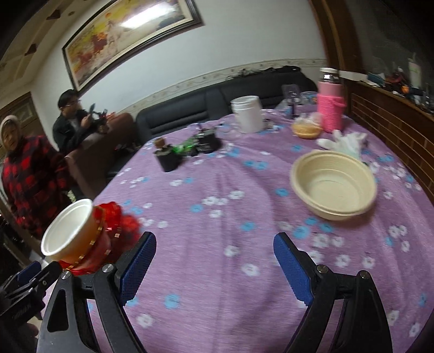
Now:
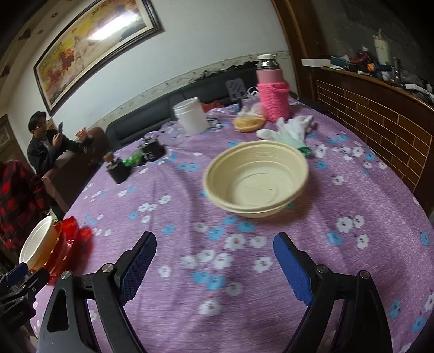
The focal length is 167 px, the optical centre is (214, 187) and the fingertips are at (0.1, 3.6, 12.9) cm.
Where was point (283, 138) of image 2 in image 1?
[343, 150]
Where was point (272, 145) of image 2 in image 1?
[343, 157]
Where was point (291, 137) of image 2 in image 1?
[349, 150]
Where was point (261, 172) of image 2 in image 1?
[331, 180]
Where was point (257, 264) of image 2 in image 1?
[339, 261]
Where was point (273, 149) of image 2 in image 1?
[343, 161]
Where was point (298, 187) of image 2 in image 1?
[370, 199]
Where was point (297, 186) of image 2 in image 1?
[367, 197]
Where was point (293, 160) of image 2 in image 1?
[360, 174]
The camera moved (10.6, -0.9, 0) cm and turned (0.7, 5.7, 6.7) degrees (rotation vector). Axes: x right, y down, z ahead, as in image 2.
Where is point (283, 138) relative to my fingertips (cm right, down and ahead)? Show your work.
Match in image 1: (343, 150)
Lens distortion: too large to triangulate
Estimated depth ≈ 30.9 cm
Right of the camera ≈ 14.0 cm
Down from the camera ≈ -10.0 cm
From the fingertips = (right, down, depth) - fingertips = (14.0, -10.0, 30.9) - (0.1, 3.6, 12.9) = (13.9, -13.6, 18.0) cm
Between the fingers? no
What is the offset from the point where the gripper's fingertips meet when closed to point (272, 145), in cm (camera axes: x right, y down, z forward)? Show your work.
Match in image 1: (343, 157)
Lens distortion: too large to triangulate
Estimated depth ≈ 25.5 cm
Right of the camera ≈ 9.5 cm
Down from the camera ≈ -6.8 cm
From the fingertips = (right, down, depth) - fingertips = (9.5, -6.8, 25.5) - (0.1, 3.6, 12.9) = (9.4, -10.4, 12.6) cm
Between the fingers? no
